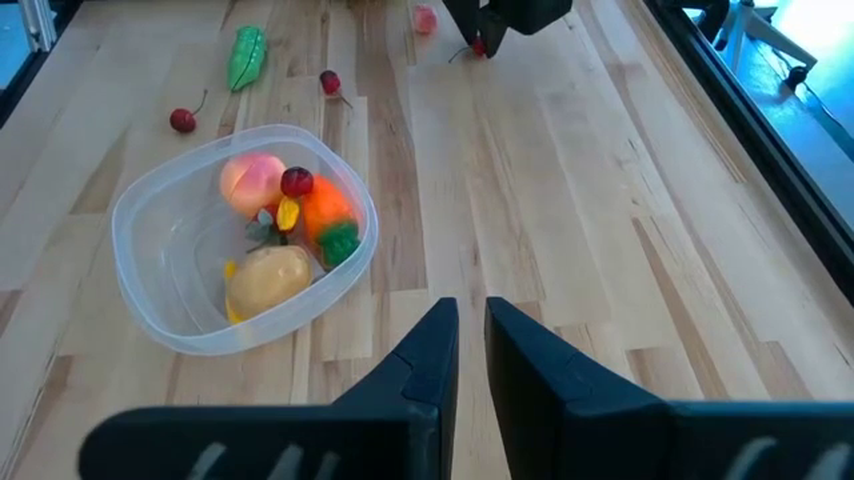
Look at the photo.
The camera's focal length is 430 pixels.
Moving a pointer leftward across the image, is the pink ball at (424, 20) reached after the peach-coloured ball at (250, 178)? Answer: no
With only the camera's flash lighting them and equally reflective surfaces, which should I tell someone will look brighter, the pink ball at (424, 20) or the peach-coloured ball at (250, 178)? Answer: the peach-coloured ball
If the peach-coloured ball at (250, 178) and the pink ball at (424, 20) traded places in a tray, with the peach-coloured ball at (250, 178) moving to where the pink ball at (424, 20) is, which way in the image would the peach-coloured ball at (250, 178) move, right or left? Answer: right
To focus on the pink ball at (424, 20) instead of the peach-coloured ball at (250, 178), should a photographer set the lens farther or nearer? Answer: farther
